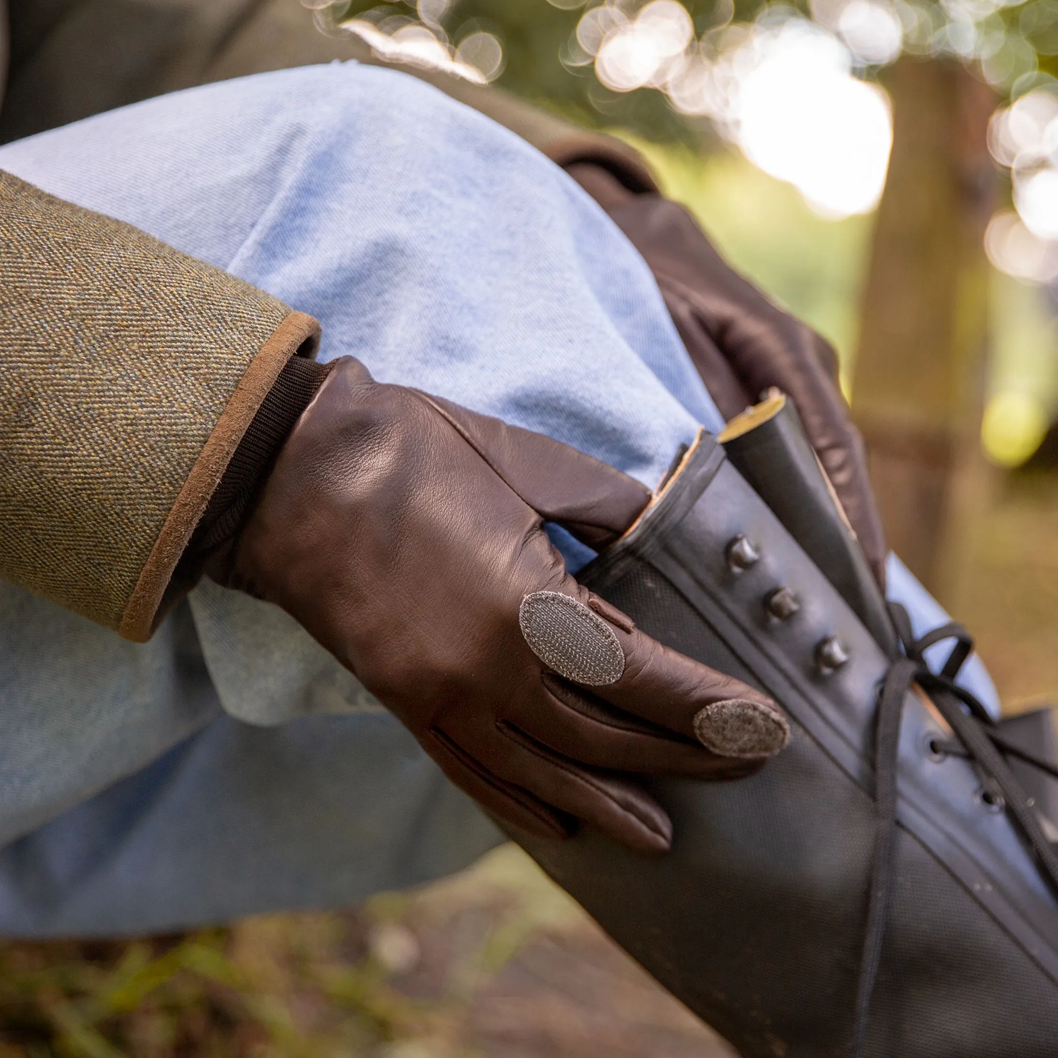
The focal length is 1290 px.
is the brown leather glove at [489, 607] thinner than 40 mm across
no
What's the distance to the brown leather glove at [489, 607] from the camera position?
382 mm
